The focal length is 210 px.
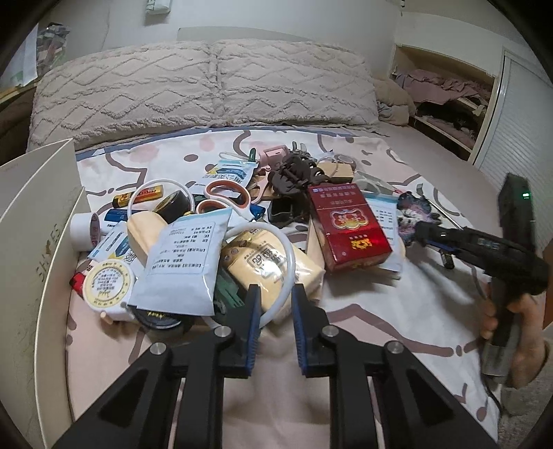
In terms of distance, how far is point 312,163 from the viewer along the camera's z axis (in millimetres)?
245

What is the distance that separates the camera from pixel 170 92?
16.96 inches

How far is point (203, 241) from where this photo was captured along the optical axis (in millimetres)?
154

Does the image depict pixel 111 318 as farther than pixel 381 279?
No

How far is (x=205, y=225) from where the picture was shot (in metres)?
0.168

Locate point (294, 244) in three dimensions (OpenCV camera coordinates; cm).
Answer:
(2.1, 0.7, 22.1)

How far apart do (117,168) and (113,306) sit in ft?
0.950

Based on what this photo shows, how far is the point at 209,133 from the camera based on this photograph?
0.353 meters

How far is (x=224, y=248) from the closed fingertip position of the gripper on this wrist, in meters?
0.062

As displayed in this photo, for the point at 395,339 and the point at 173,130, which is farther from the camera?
the point at 173,130

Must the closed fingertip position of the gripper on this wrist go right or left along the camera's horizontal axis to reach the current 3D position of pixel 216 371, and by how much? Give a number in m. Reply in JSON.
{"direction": "left", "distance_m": 0.019}

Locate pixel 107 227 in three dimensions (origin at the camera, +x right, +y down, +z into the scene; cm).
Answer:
(-20.4, -1.2, 20.1)

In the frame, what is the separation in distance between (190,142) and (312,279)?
333 mm

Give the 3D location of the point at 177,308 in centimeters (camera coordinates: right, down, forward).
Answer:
(-6.2, 4.5, 12.0)

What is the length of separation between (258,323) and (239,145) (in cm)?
33.9

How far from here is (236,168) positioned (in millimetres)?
272

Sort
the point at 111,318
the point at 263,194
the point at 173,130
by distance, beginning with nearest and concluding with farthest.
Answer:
the point at 111,318 → the point at 263,194 → the point at 173,130

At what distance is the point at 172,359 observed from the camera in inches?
2.52

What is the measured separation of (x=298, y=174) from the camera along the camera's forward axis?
0.227 meters

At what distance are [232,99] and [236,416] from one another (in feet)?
2.287

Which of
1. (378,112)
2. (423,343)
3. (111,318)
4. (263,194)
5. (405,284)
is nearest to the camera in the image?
(111,318)

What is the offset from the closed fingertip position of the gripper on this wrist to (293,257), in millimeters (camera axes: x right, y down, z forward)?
(13, -21, 15)

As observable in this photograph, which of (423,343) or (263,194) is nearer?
(423,343)

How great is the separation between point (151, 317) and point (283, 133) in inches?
15.30

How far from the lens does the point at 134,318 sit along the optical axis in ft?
0.402

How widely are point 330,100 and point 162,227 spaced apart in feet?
2.357

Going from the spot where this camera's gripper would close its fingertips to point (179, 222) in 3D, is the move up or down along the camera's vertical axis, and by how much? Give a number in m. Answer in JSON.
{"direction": "up", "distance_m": 0.048}
